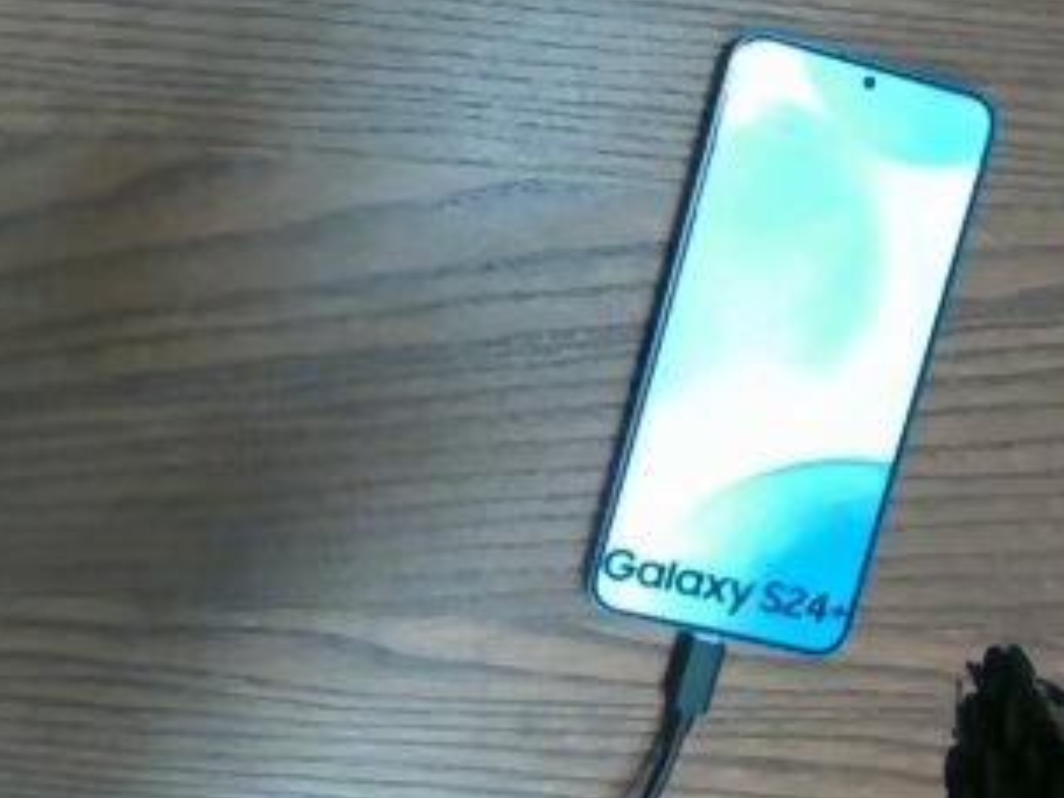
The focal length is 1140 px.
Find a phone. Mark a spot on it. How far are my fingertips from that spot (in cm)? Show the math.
Where the fingertips would meet: pixel (423, 726), depth ~ 9.5 cm
Phone: pixel (845, 145), depth ~ 29.8 cm
Forward = object depth - fingertip depth = 29.8 - 9.5 = 20.3 cm
Right of the fingertips ~ 10.9 cm
Down from the fingertips ~ -8.1 cm
Straight-line distance = sqrt(forward**2 + right**2 + down**2) = sqrt(20.3**2 + 10.9**2 + (-8.1)**2) = 24.4 cm
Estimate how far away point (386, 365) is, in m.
0.302
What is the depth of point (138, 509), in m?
0.300
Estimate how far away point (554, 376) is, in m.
0.307
